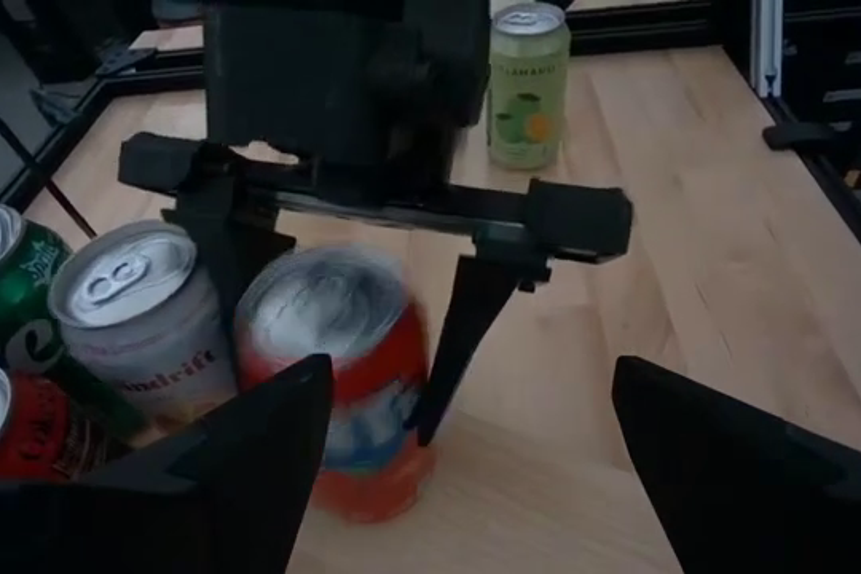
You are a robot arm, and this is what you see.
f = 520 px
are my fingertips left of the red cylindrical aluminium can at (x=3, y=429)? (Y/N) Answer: N.
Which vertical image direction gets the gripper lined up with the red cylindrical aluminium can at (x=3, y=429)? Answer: Down.
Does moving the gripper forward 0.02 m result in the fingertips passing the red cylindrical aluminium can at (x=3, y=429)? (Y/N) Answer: N.
